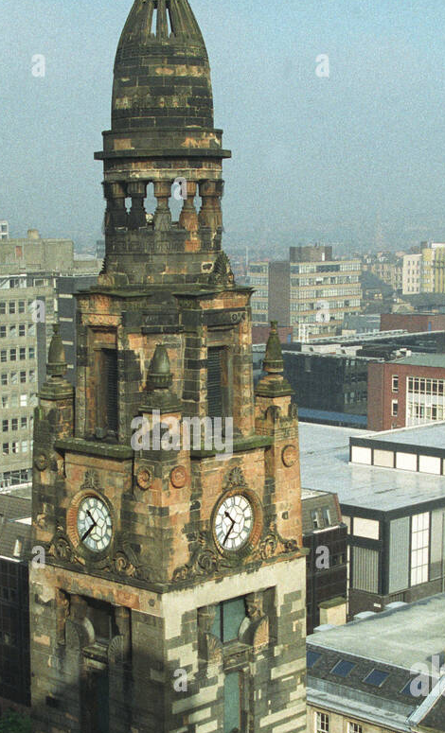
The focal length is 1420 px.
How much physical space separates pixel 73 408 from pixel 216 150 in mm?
9437

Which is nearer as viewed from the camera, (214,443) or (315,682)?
(214,443)

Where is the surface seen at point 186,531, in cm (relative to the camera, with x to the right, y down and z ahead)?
(-108, 500, 4298)

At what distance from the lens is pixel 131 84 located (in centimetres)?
4576

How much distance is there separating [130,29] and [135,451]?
44.4ft

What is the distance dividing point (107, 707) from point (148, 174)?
17066mm

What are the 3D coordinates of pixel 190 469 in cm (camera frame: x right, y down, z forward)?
(-97, 316, 4350)

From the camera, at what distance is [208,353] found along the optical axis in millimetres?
45275

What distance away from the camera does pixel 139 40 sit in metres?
45.7

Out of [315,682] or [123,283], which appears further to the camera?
[315,682]

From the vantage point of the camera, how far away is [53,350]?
46895 mm

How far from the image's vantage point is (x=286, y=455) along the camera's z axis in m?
46.2

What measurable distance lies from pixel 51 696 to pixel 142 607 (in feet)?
19.9

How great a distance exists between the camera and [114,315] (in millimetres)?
44909

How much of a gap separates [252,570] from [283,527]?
198cm

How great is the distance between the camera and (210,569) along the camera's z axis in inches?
1716

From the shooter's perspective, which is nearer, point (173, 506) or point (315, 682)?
point (173, 506)

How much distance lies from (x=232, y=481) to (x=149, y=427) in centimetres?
349

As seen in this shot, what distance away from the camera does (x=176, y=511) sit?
1679 inches

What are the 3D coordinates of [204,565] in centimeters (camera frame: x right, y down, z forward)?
(-53, 609, 4334)

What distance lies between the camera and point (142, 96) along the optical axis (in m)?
45.5
